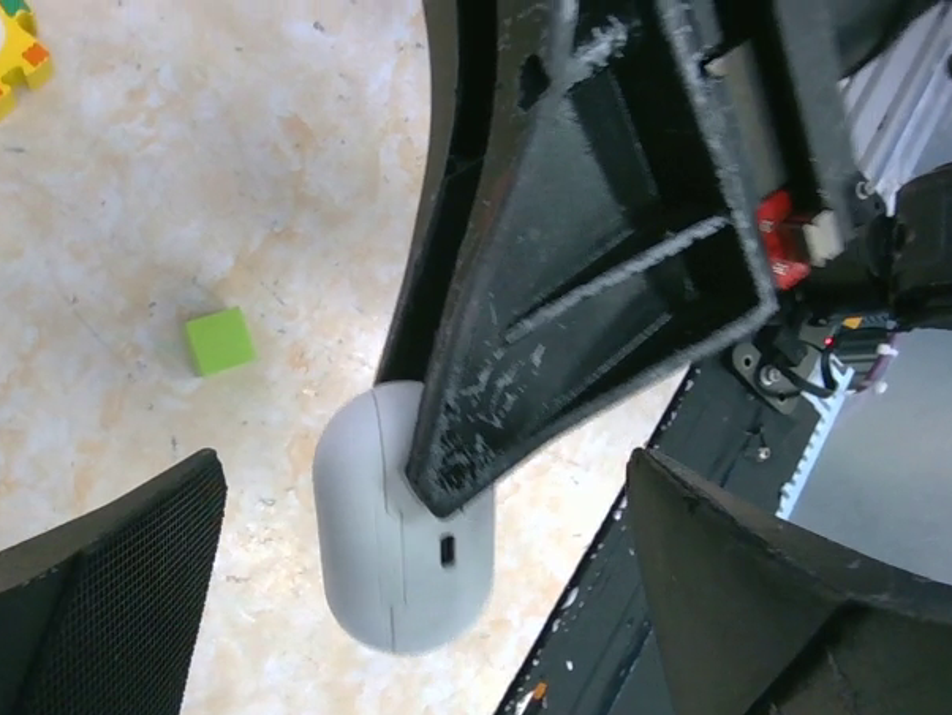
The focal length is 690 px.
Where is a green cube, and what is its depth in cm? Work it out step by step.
Location: (217, 331)
Endpoints: (189, 351), (249, 331)
Apparent size = √((249 − 189)² + (351 − 331)²) = 63 px
True size ≈ 2.7 cm
Distance = focal length × true size / apparent size = 690 × 2.7 / 63 = 29.6 cm
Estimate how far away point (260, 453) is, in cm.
33.4
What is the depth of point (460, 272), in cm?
12.9
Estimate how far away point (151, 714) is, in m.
0.108
